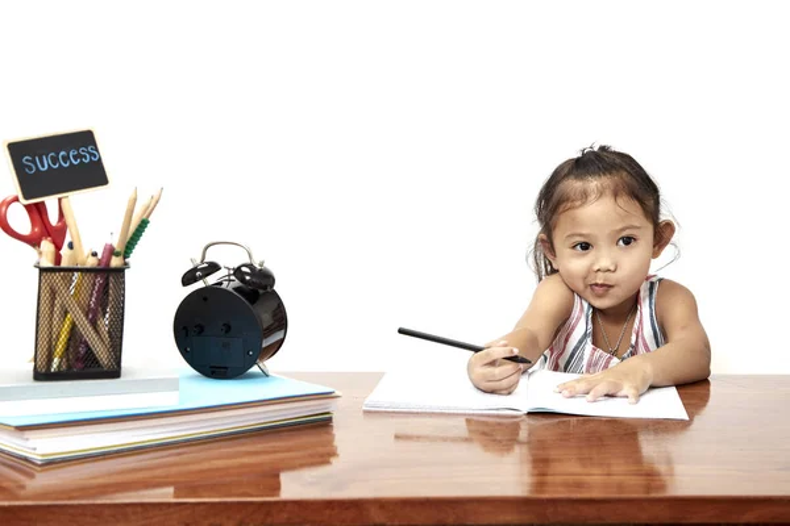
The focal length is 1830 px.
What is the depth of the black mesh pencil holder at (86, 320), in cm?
182.4
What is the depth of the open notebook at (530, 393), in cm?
205.3
